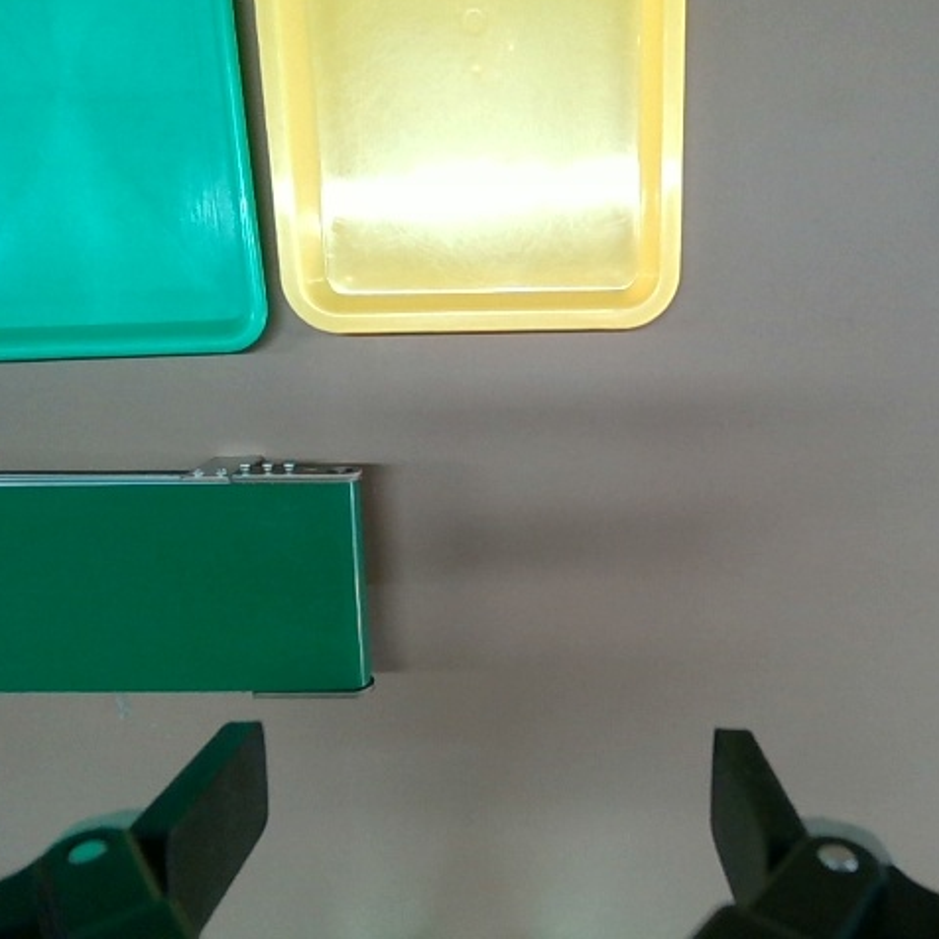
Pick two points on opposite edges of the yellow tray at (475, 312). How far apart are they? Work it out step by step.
True span: about 26.6 cm
Edges: (270, 164), (682, 164)
Span in pixels = 682 - 270 = 412 px
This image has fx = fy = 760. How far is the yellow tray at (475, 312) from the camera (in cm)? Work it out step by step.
Depth = focal length * true span / span in pixels = 760 * 26.6 / 412 = 49.1 cm
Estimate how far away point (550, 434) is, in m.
0.55
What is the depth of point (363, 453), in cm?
55.5
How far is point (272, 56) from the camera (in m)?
0.47
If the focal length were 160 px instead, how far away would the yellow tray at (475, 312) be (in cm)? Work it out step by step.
Depth = focal length * true span / span in pixels = 160 * 26.6 / 412 = 10.3 cm
